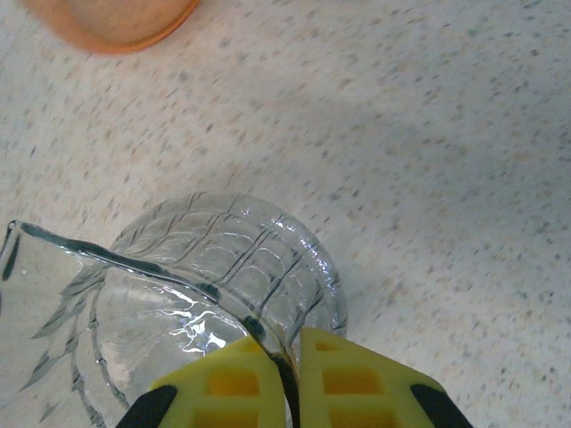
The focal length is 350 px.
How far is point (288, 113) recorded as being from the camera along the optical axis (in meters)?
0.170

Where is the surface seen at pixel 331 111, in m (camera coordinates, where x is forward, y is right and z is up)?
(0.166, 0.021, 0.050)

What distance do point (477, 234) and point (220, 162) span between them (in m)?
0.128

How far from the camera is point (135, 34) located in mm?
178

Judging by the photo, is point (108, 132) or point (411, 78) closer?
point (411, 78)

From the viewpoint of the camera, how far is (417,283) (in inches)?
6.55

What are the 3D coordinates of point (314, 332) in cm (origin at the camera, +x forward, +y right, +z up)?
(8.7, 0.7, -2.9)

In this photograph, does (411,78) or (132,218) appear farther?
(132,218)

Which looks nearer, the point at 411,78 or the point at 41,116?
the point at 411,78

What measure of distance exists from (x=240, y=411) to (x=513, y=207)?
153 millimetres

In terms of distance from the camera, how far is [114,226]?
189 millimetres

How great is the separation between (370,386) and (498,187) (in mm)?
128

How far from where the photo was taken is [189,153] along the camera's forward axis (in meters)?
0.179

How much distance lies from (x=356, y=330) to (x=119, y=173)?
0.148 meters

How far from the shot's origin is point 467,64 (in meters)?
0.155

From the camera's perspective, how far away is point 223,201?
17.6 cm

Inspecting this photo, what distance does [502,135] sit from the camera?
0.510 ft
